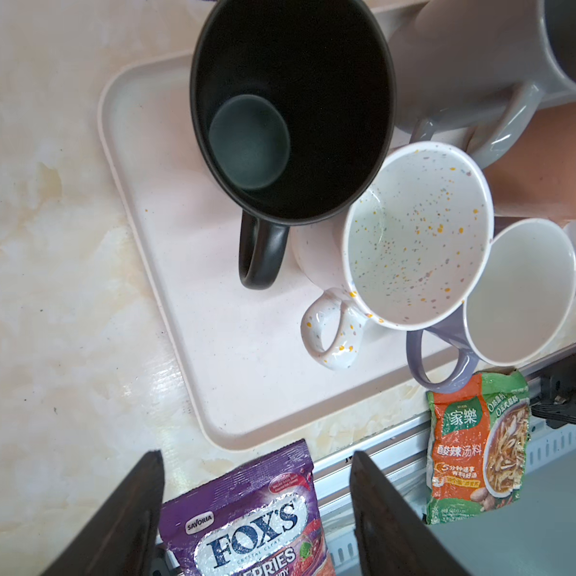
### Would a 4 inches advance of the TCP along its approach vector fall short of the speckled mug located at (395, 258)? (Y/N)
Y

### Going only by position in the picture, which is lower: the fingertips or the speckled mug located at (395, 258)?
the fingertips

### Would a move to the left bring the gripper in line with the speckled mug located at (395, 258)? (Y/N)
N

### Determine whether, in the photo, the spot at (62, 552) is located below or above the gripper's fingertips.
below

